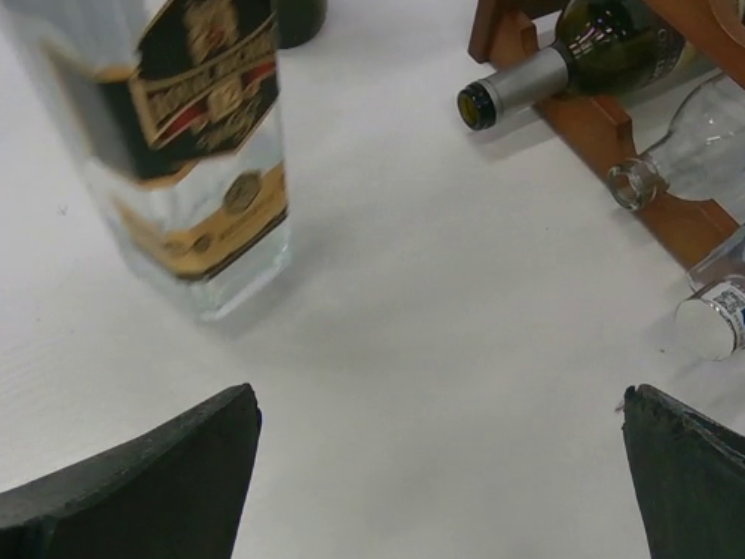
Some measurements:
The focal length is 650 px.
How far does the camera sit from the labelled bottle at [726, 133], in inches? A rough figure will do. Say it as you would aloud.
Fifteen inches

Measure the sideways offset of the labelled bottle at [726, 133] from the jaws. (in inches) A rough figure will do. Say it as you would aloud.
Right: seven inches

